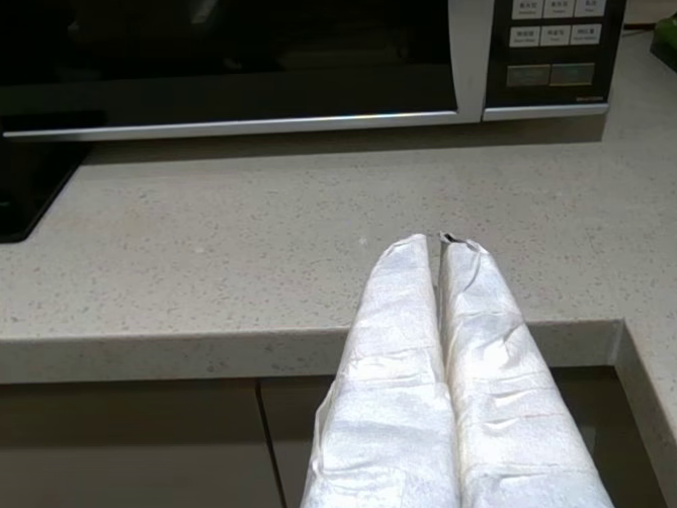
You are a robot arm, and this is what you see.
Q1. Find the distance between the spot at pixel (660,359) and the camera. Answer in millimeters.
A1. 338

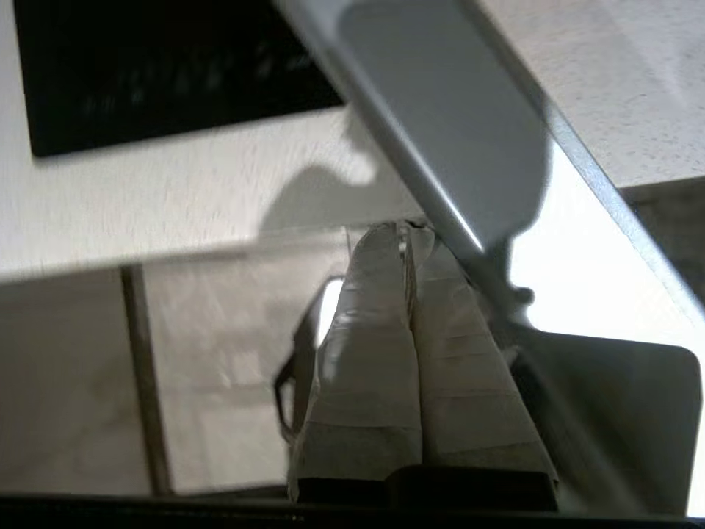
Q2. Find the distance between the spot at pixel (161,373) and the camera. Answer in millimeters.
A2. 1250

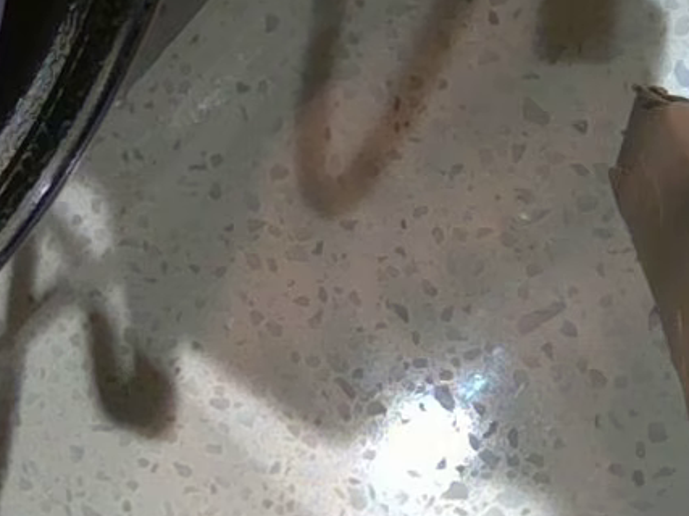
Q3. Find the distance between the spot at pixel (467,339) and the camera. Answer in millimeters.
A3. 203

